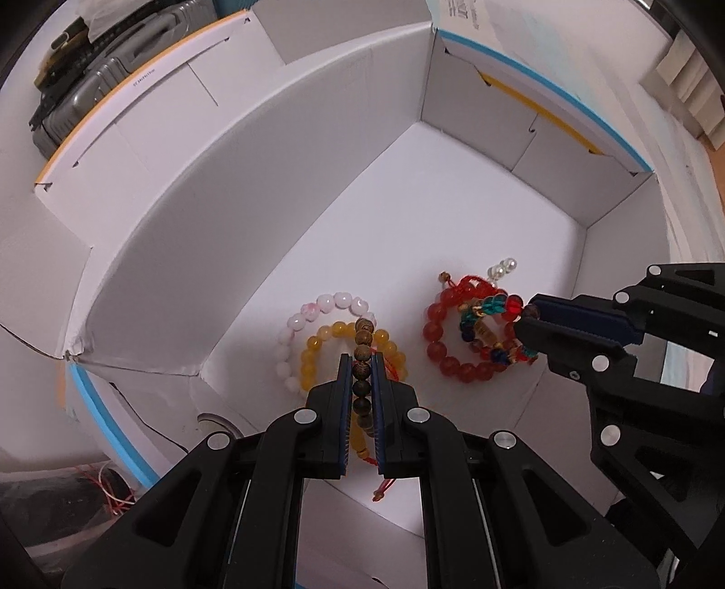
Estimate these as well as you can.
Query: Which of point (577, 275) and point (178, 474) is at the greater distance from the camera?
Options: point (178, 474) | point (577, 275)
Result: point (577, 275)
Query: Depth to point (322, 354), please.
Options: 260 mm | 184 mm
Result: 184 mm
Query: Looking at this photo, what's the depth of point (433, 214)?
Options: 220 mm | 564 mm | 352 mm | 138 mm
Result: 220 mm
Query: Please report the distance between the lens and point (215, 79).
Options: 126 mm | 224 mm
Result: 224 mm
